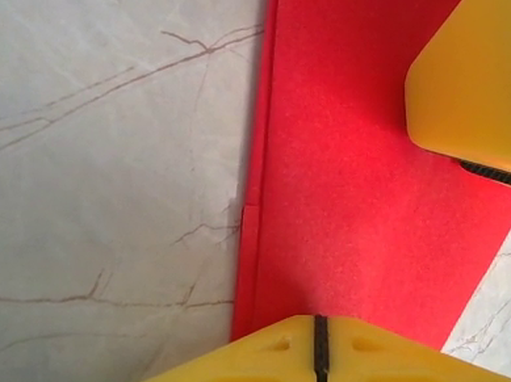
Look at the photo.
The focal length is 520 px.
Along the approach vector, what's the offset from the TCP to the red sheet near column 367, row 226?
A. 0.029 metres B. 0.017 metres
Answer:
B.
